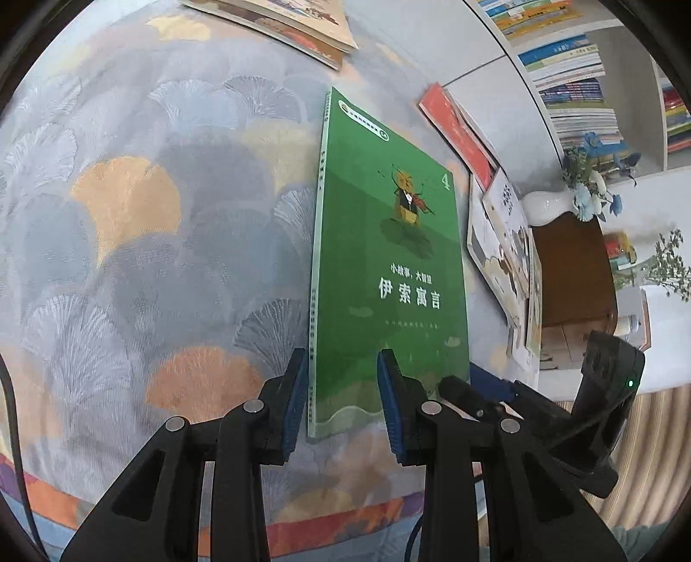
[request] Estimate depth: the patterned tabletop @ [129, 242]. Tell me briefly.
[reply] Roughly 8.4 cm from the viewpoint.
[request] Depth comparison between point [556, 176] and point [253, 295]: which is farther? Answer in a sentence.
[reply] That's point [556, 176].
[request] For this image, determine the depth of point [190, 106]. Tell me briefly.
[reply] Close to 10.4 cm.
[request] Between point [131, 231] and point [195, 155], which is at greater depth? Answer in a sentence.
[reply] Point [195, 155] is farther.
